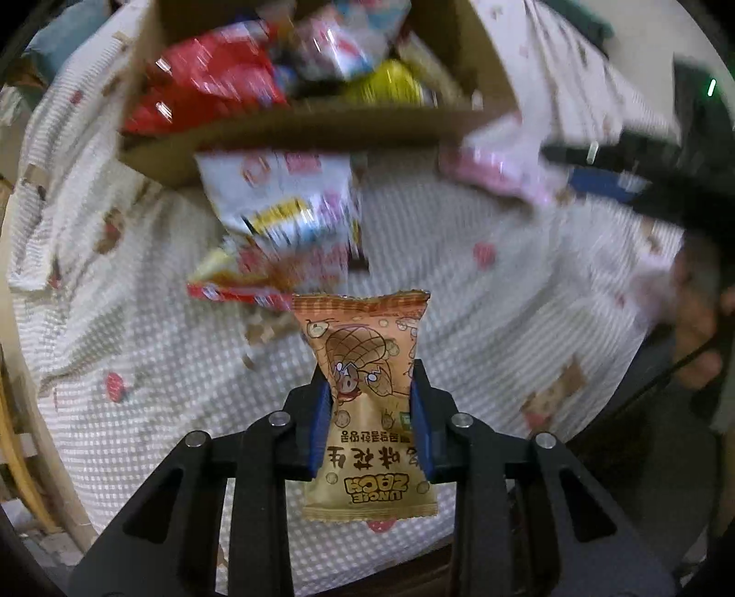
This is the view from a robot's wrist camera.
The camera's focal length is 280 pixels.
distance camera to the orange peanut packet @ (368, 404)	10.2 cm
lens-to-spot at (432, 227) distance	20.8 cm
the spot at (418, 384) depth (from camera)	10.0 cm
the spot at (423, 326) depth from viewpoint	18.9 cm
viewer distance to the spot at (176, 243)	16.9 cm
